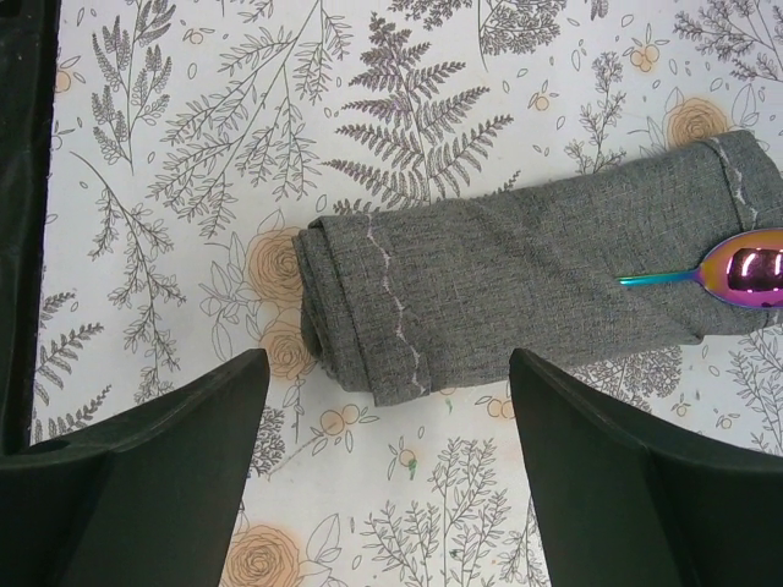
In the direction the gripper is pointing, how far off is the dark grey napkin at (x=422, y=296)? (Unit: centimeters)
5.8 cm
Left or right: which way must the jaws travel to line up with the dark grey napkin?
Right
